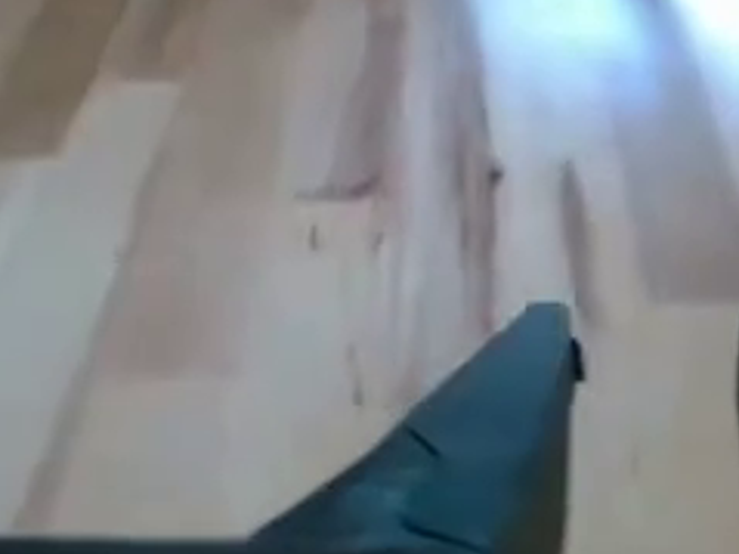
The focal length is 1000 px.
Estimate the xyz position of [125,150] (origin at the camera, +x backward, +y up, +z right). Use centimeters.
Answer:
(-41.4, 5.1, -9.5)

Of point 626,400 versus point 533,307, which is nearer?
point 533,307

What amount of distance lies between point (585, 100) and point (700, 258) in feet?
0.340

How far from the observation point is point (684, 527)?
0.902ft

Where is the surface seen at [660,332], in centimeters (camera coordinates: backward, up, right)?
(-32.4, -1.9, 9.6)

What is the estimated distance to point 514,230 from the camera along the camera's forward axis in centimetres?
36.5

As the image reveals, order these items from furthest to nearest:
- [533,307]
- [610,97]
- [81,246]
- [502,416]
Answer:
1. [610,97]
2. [81,246]
3. [533,307]
4. [502,416]

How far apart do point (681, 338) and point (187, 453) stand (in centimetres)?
15.8

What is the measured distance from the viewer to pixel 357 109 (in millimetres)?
424

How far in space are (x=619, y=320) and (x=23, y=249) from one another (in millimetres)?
210

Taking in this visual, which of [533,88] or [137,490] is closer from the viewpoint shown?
[137,490]

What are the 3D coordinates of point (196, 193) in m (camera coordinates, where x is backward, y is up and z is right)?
(-0.392, 0.032, -0.064)

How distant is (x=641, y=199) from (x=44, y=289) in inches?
8.42

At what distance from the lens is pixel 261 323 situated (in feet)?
1.124

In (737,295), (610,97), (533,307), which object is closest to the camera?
(533,307)

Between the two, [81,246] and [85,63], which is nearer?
[81,246]

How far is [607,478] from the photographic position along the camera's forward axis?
288 mm

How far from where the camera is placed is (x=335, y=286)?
352mm

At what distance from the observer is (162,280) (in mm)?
361

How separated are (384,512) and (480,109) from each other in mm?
367

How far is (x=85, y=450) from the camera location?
31.2cm

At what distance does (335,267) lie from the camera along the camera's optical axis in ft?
1.174

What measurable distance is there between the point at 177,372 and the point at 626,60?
24.2 centimetres
